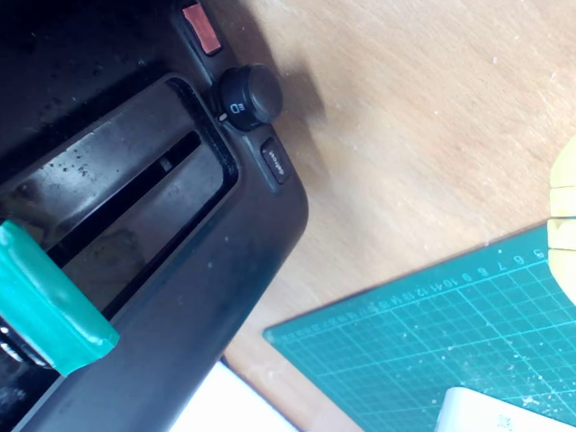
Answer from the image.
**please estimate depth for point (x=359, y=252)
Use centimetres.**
Estimated at 39.2 cm.

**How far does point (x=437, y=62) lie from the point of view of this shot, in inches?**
Around 10.6 in.

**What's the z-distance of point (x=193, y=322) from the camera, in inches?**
9.4 in.

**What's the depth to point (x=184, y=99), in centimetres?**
I'd estimate 24.9 cm.

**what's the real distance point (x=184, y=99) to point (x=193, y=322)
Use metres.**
It comes to 0.119 m.

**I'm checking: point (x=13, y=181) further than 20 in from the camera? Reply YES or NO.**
NO

